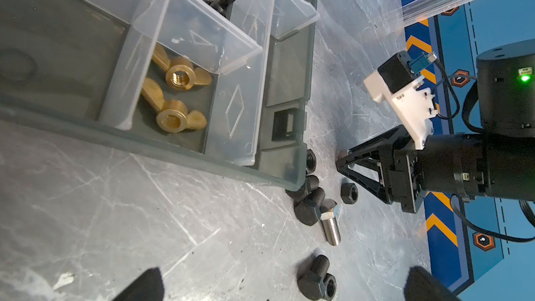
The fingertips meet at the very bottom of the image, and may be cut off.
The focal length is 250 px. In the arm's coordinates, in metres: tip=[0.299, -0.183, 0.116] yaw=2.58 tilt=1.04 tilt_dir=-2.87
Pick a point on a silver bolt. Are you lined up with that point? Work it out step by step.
Silver bolt: pixel (330, 224)
Where the gripper would land, going straight down: (157, 249)
Offset right in the image ≈ 0.185 m
Offset up in the image ≈ 0.002 m
Image right, in the arm's axes = (cos(yaw), sin(yaw)) = (cos(2.58), sin(2.58)) = (-0.846, 0.533)
Image up, in the arm's axes = (-sin(yaw), cos(yaw)) = (-0.533, -0.846)
Move = offset right × image right + offset up × image up = 0.185 × (-0.846, 0.533) + 0.002 × (-0.533, -0.846) = (-0.158, 0.097) m
Target = tip + move = (0.299, -0.183) + (-0.158, 0.097) = (0.141, -0.086) m
Length of the move = √((-0.158)² + 0.097²) = 0.185 m
Lined up (within 0.02 m)? 0.185 ≥ 0.02, so no
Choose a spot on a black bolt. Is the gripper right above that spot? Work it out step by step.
Black bolt: pixel (314, 268)
Where the gripper would land, going straight down: (157, 249)
Offset right in the image ≈ 0.159 m
Offset up in the image ≈ -0.037 m
Image right, in the arm's axes = (cos(yaw), sin(yaw)) = (cos(2.58), sin(2.58)) = (-0.846, 0.533)
Image up, in the arm's axes = (-sin(yaw), cos(yaw)) = (-0.533, -0.846)
Move = offset right × image right + offset up × image up = 0.159 × (-0.846, 0.533) + (-0.037) × (-0.533, -0.846) = (-0.115, 0.116) m
Target = tip + move = (0.299, -0.183) + (-0.115, 0.116) = (0.184, -0.067) m
Length of the move = √((-0.115)² + 0.116²) = 0.163 m
Lined up (within 0.02 m)? 0.163 ≥ 0.02, so no
